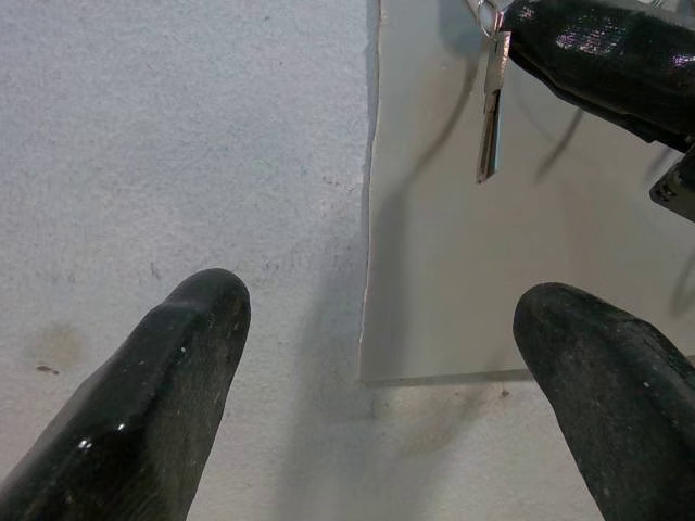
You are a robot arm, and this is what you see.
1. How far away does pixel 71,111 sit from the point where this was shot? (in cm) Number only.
16.4
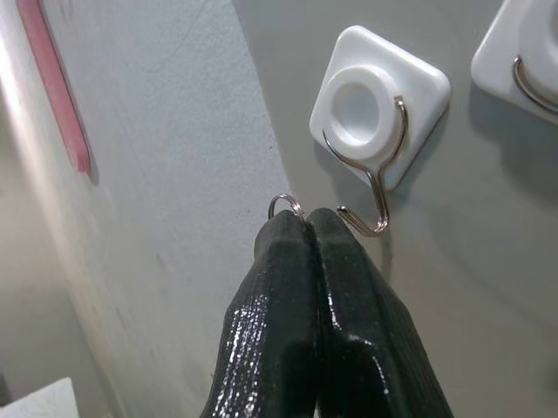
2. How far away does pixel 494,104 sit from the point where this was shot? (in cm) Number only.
8.6
